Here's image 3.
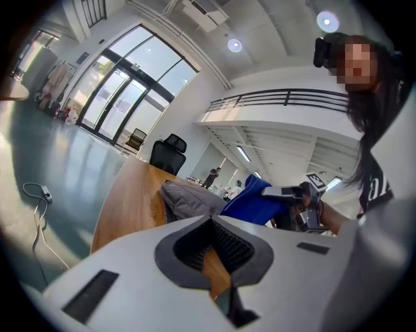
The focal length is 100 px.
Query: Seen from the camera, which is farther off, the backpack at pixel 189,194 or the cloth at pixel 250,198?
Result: backpack
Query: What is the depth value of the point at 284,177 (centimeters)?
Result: 393
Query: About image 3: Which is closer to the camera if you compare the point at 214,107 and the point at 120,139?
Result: point at 120,139
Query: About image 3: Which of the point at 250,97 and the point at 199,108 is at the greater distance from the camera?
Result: point at 199,108
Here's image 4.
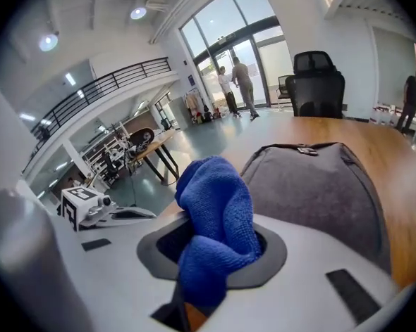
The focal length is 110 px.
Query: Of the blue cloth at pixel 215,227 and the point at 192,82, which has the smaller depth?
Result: blue cloth at pixel 215,227
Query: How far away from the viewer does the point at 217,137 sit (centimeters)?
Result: 277
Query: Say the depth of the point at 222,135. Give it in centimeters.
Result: 280
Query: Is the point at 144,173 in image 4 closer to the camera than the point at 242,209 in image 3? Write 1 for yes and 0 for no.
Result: 0
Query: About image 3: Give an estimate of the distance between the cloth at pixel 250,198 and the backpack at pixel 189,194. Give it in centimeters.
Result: 25
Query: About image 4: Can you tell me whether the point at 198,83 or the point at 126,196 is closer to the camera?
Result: point at 126,196
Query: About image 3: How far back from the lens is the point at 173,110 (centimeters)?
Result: 327
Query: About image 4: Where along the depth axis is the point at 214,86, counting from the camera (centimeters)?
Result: 389
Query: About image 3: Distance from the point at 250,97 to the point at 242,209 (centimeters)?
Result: 328
